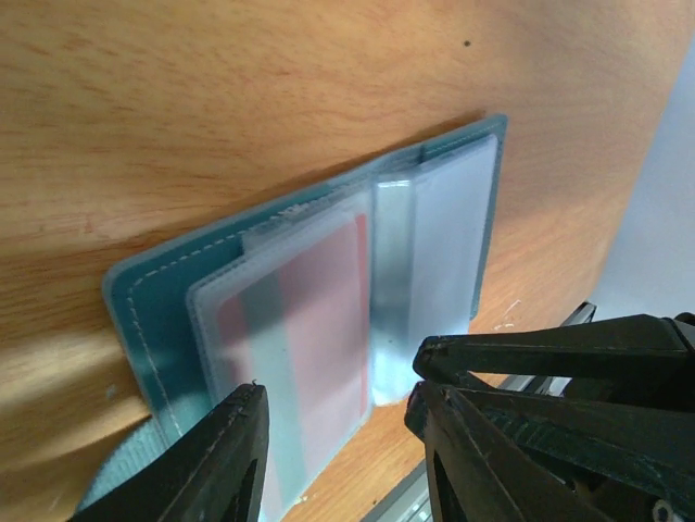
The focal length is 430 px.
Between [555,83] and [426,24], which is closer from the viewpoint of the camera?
[426,24]

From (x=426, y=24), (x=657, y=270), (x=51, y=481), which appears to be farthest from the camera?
(x=657, y=270)

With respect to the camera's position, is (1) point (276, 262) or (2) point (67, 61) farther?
(1) point (276, 262)

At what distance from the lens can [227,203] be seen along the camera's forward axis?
0.309 feet

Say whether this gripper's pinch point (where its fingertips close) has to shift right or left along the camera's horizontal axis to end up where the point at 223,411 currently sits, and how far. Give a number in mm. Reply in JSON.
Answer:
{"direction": "left", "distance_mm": 23}

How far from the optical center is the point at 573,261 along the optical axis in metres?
0.411

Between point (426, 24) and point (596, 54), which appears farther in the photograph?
point (596, 54)

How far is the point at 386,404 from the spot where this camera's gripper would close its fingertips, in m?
0.081

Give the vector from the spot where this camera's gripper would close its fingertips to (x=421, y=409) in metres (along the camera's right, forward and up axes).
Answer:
(0.021, 0.024, -0.009)

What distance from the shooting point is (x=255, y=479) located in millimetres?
90

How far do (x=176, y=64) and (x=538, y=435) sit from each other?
0.381 feet

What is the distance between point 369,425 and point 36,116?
169 millimetres

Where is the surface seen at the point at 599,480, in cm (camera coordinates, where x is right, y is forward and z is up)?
(7.3, 11.9, -6.3)

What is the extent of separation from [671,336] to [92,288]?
0.516 ft

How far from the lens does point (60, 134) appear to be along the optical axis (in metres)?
0.067

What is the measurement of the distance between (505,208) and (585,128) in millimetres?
118

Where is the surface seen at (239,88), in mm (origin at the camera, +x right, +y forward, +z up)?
(-21, 87, 35)

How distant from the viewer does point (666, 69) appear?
42.9 cm

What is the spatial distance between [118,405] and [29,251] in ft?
0.130

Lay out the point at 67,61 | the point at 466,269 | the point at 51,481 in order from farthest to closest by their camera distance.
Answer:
the point at 466,269 > the point at 51,481 > the point at 67,61

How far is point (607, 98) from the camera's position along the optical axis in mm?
299

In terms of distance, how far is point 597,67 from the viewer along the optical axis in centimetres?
25.8

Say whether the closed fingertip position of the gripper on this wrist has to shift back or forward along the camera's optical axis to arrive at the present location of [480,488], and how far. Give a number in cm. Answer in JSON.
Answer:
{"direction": "back", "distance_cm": 2.9}

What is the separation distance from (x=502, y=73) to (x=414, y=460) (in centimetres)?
21.3

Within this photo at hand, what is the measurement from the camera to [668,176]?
0.538 meters

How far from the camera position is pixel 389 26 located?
11.3cm

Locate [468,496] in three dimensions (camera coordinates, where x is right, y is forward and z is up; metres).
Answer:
(0.021, 0.071, -0.040)
